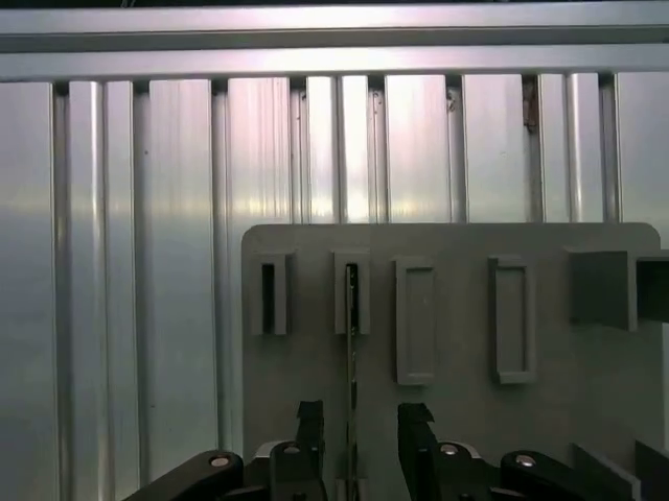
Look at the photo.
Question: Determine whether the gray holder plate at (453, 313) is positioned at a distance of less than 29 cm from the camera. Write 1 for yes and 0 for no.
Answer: 1

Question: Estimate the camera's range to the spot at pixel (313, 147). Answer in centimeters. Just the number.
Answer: 21

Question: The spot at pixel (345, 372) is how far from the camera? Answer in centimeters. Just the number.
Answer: 20

